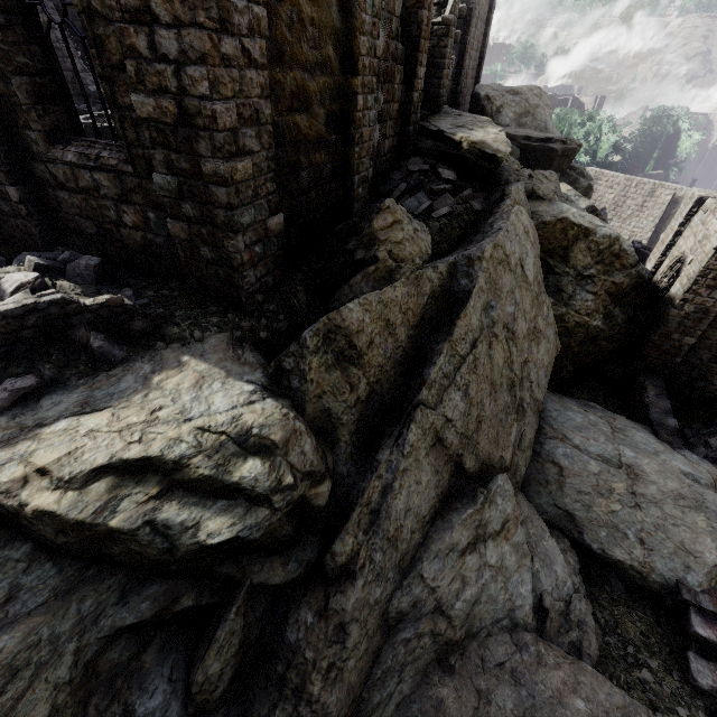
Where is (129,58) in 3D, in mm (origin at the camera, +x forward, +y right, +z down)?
(4535, -2898, -3791)

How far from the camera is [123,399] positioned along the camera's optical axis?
4.84 meters

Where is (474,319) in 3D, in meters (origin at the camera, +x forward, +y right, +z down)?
(8.38, 2.71, -0.90)

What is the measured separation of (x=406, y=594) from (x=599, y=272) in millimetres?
13725

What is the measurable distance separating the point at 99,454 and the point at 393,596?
4.92 meters

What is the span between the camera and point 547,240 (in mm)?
13508

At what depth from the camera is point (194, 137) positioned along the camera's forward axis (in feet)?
15.9

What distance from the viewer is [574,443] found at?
451 inches

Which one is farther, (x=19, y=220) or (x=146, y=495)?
(x=19, y=220)

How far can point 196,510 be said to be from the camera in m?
4.23

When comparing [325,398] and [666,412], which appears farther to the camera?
[666,412]

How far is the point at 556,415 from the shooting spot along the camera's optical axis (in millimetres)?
12289

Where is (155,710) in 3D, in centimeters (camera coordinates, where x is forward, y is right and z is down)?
(406, -230, 399)

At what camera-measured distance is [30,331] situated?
4.86 m

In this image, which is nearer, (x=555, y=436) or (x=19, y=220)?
(x=19, y=220)

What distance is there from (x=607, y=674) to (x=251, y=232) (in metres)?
11.7

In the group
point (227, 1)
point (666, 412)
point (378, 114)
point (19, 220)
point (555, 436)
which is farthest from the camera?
point (666, 412)

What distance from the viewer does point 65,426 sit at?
440 centimetres

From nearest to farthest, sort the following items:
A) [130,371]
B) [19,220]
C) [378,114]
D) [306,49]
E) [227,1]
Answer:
1. [227,1]
2. [130,371]
3. [306,49]
4. [19,220]
5. [378,114]

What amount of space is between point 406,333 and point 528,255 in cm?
584

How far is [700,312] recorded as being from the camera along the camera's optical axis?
13.5 m

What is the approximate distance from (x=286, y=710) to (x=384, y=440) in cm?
372

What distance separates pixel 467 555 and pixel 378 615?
227 centimetres
